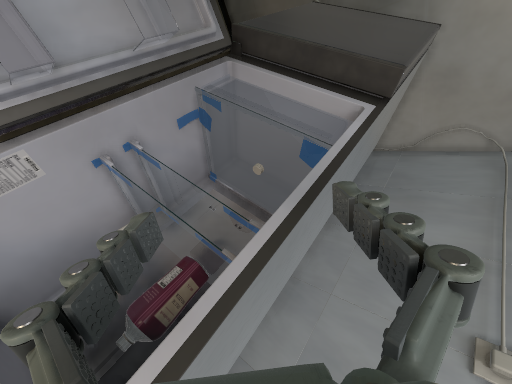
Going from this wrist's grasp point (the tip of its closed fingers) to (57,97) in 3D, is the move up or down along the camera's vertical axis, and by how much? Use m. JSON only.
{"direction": "up", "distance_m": 0.208}

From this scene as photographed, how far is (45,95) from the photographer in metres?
0.45

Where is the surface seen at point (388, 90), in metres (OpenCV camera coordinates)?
(0.344, -0.263, 0.582)

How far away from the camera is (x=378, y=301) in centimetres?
67.1

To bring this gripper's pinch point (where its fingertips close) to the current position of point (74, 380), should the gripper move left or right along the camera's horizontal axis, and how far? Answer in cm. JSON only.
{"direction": "left", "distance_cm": 3.8}

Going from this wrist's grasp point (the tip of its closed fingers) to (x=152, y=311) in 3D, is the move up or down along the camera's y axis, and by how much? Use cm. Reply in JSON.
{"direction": "down", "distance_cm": 24.7}

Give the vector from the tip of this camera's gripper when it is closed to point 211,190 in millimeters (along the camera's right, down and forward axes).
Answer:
(-180, -20, 798)

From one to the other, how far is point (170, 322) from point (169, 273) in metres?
0.11

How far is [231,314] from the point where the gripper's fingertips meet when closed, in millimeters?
180

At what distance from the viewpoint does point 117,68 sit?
1.755ft

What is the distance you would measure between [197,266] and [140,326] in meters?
0.16

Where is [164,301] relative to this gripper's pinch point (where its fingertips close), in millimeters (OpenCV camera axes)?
(-198, 233, 356)

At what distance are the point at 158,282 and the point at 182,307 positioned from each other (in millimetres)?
84

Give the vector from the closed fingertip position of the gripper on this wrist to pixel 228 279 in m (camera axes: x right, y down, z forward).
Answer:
(-0.027, 0.096, 0.131)

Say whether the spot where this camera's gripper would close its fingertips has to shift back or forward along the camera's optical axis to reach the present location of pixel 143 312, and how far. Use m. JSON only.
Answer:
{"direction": "forward", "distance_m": 0.335}

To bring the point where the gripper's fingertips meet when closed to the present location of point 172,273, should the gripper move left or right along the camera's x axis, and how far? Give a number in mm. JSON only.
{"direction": "left", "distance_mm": 201}

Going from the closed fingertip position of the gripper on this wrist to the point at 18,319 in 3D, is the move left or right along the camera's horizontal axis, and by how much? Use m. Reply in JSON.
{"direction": "left", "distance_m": 0.073}

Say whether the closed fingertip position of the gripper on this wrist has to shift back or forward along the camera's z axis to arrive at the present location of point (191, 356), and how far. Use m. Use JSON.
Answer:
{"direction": "forward", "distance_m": 0.078}

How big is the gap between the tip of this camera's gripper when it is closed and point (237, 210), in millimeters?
723

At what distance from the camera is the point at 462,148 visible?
1.08 metres
